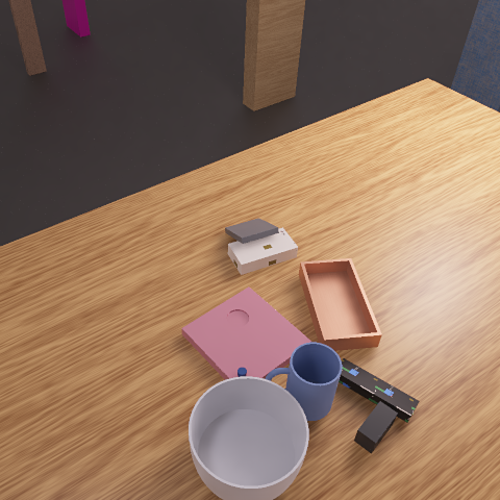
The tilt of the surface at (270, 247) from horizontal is 0 deg.
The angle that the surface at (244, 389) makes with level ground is 87 deg.
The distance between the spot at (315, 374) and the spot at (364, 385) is 8 centimetres.
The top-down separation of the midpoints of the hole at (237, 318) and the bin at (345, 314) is 19 centimetres.
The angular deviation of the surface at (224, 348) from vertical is 90 deg.
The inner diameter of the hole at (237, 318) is 4 centimetres.
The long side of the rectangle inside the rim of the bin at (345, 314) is 18 centimetres.
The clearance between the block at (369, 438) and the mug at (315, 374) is 6 centimetres.
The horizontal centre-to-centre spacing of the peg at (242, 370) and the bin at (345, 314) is 25 centimetres.
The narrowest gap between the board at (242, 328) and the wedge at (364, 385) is 6 centimetres.
